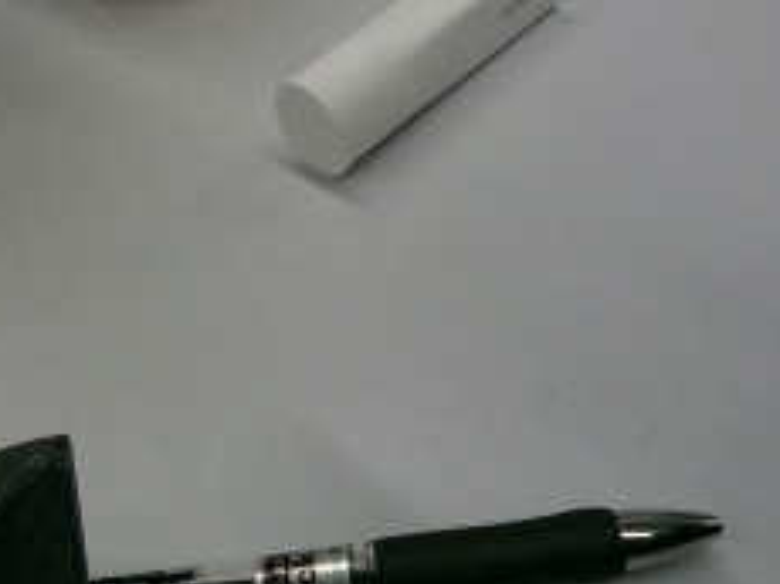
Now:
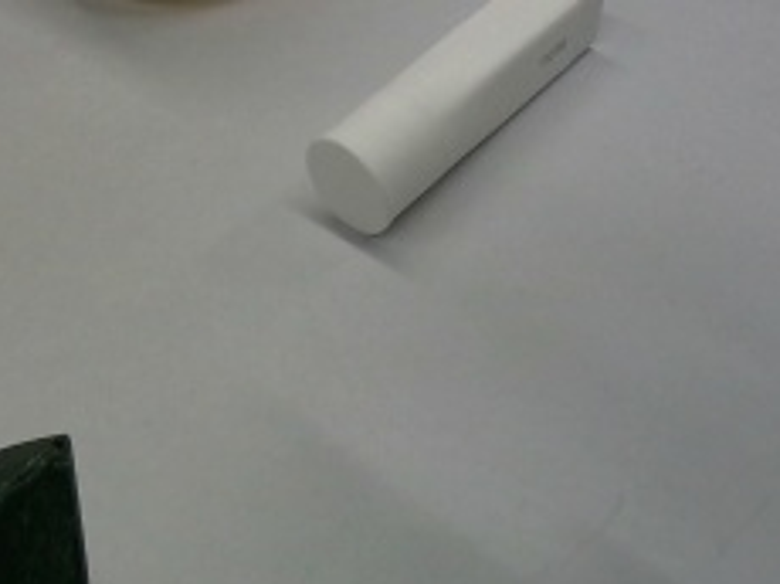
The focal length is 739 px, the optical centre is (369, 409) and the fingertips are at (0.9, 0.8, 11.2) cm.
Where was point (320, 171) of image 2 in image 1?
[286, 115]
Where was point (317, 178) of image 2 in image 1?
[284, 122]
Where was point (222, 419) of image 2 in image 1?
[188, 338]
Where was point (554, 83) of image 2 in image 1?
[521, 36]
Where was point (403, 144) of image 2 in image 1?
[362, 86]
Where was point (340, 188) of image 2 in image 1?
[306, 132]
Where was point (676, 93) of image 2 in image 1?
[638, 42]
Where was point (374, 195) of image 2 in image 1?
[335, 137]
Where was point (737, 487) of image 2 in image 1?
[666, 380]
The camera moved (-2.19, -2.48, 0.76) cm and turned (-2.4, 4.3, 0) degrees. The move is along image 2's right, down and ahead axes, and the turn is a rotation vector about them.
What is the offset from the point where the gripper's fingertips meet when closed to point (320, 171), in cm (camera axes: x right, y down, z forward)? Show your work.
Same point in image 1: (286, 115)
Lens distortion: small
Without the rotation = (286, 115) rotated by (2.4, -4.3, 0) degrees = (227, 75)
Disparity in y = 75 - 171 = -96 px
Pixels from centre = 75 - 409 = -334 px
Depth = (focal length * move down - pixels from centre * move ahead) / disparity = (739 * (-2.48) - (-334) * 0.76) / (-96) = (-1832.72 - (-253.84)) / (-96) = -1578.88 / (-96) = 16.4 cm
Right of the camera = (x - centre x) * depth / focal length = (320 - 369) * 16.4 / 739 = -1.1 cm
Down from the camera = (y - centre y) * depth / focal length = (171 - 409) * 16.4 / 739 = -5.3 cm
From the fingertips = (right, down, depth) - fingertips = (-1.1, -5.3, 16.4) - (0.9, 0.8, 11.2) = (-2.0, -6.1, 5.2) cm
Would the fingertips close on that exact spot? no
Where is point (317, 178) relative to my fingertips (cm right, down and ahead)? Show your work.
Same point in image 1: (284, 122)
Lens distortion: small
Without the rotation = (284, 122) rotated by (2.4, -4.3, 0) degrees = (225, 82)
Disparity in y = 82 - 178 = -96 px
Pixels from centre = 82 - 409 = -327 px
Depth = (focal length * move down - pixels from centre * move ahead) / disparity = (739 * (-2.48) - (-327) * 0.76) / (-96) = (-1832.72 - (-248.52)) / (-96) = -1584.2 / (-96) = 16.5 cm
Right of the camera = (x - centre x) * depth / focal length = (317 - 369) * 16.5 / 739 = -1.2 cm
Down from the camera = (y - centre y) * depth / focal length = (178 - 409) * 16.5 / 739 = -5.2 cm
From the fingertips = (right, down, depth) - fingertips = (-1.2, -5.2, 16.5) - (0.9, 0.8, 11.2) = (-2.1, -6.0, 5.3) cm
Would the fingertips close on that exact spot? no
